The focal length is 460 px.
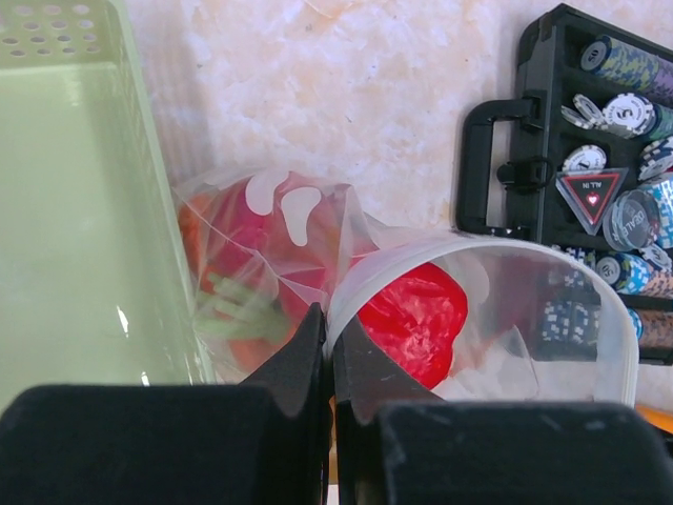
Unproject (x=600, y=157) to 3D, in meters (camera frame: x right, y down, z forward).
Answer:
(0.252, -0.091, 0.431)

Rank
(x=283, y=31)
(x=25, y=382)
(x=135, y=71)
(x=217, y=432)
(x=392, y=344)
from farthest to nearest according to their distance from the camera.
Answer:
(x=283, y=31)
(x=25, y=382)
(x=135, y=71)
(x=392, y=344)
(x=217, y=432)

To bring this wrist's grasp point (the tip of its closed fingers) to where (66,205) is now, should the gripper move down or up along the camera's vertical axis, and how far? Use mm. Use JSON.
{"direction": "up", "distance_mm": 52}

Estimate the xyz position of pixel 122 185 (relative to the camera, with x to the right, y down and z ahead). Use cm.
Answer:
(-15.6, -4.9, 32.9)

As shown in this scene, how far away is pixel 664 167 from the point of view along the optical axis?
454mm

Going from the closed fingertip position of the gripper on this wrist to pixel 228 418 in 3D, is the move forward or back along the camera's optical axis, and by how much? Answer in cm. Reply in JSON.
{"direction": "back", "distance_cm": 11.7}

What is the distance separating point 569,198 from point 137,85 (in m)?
0.38

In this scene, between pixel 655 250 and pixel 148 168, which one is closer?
pixel 148 168

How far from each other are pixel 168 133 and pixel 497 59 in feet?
1.09

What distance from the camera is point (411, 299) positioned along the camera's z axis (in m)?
0.19

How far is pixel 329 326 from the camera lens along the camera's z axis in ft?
0.39

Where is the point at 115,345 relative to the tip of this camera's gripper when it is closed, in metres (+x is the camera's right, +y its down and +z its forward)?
(-0.159, 0.048, 0.176)

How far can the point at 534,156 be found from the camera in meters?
0.42

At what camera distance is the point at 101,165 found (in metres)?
0.32

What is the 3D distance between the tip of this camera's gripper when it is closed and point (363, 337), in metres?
0.04

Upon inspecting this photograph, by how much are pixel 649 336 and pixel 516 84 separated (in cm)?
27.9

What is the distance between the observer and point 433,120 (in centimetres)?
43.1

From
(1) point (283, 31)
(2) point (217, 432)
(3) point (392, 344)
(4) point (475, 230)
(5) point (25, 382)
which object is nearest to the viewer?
(2) point (217, 432)

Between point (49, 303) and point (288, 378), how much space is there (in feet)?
0.97

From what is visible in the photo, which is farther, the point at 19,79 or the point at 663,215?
the point at 663,215

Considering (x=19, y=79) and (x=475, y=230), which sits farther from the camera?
(x=475, y=230)

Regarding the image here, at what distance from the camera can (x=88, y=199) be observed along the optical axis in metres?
0.32

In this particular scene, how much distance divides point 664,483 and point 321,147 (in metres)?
0.38

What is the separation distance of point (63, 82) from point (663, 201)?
0.53 m

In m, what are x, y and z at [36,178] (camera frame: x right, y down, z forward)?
(-0.207, -0.051, 0.308)

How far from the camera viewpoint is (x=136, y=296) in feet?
1.09

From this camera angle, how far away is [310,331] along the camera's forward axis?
0.374 feet
